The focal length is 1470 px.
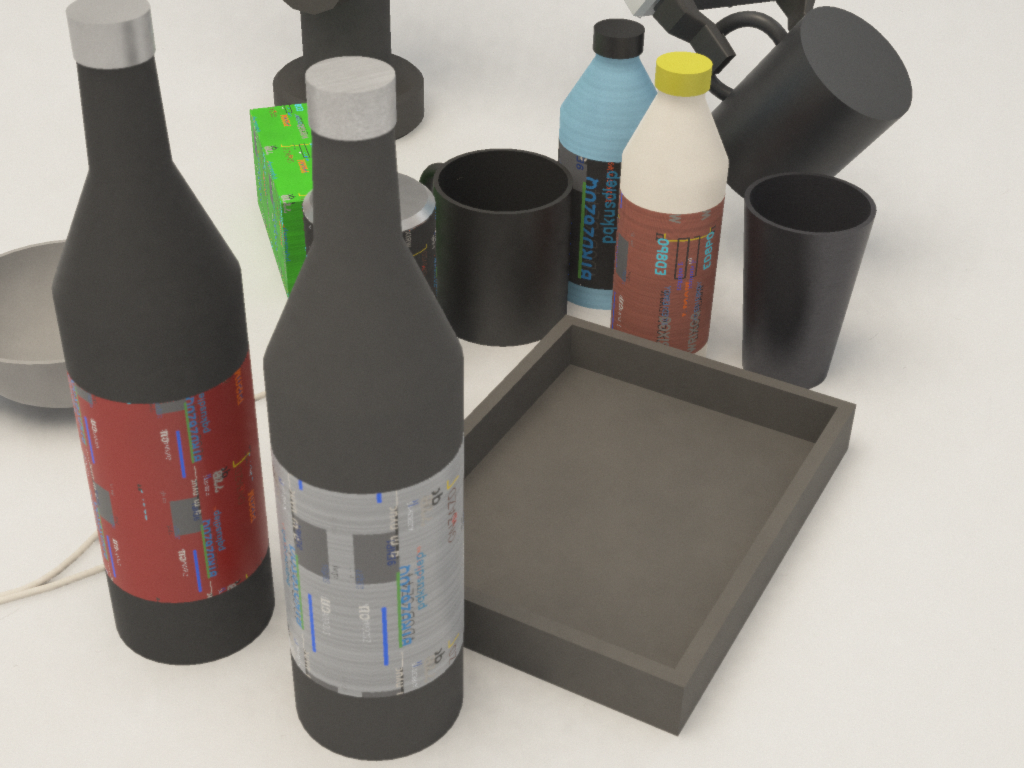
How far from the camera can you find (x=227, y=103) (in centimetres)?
117.1

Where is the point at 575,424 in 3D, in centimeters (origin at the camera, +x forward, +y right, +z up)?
(83.0, 3.6, -2.3)

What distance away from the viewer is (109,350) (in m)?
0.578

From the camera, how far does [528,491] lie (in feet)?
2.565

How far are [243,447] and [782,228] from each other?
1.077ft

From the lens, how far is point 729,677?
68.0 centimetres

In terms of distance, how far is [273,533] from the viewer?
0.755 metres

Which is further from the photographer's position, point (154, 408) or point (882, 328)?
point (882, 328)

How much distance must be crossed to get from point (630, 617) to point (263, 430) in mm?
245

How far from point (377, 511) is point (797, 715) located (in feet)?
0.762

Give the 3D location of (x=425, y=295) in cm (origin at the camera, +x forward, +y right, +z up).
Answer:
(53.8, -3.2, 3.2)

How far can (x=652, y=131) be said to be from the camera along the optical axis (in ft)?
2.616

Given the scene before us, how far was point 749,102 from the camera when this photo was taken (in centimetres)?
90.0

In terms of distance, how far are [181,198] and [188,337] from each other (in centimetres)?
5.5

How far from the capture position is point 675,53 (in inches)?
31.38

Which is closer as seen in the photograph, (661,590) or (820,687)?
(820,687)

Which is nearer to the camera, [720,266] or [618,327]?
[618,327]
